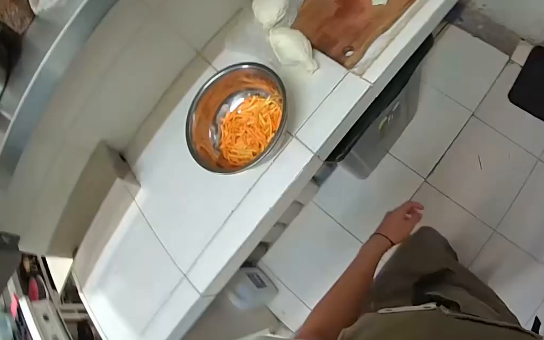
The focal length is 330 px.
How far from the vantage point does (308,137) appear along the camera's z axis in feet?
2.126

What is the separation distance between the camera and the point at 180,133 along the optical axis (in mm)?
677

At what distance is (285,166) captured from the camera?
25.77 inches

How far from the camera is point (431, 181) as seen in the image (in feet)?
4.337

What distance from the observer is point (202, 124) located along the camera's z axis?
2.281ft

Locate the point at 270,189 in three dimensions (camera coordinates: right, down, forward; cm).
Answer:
(-0.3, 4.0, 65.9)

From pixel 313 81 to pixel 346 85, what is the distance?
2.77 inches

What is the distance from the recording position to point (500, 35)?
130.5 centimetres

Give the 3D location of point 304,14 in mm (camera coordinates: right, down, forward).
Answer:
(63, -354, 693)

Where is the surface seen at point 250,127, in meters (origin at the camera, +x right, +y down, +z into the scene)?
(-0.046, -0.087, 0.694)

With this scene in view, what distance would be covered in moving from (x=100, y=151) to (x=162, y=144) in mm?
198

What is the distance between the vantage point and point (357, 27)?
63.4 centimetres

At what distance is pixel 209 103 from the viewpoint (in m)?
0.683

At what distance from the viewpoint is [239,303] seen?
1.251m
